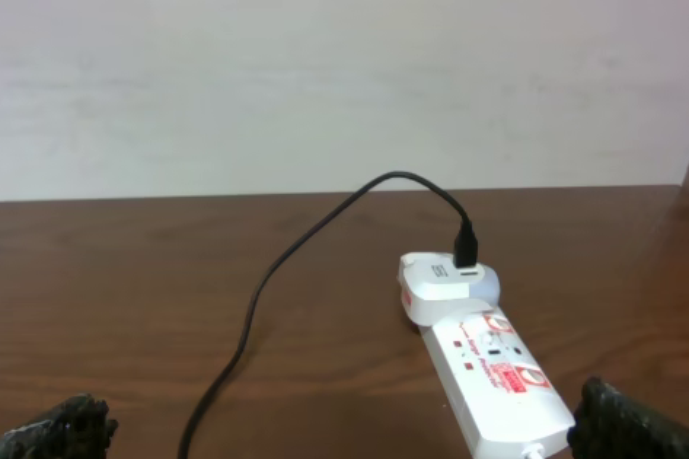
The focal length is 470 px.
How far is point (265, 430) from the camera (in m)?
0.298
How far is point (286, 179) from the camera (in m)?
0.617
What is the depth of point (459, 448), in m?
0.288
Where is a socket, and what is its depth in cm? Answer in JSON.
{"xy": [491, 378], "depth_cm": 30.4}
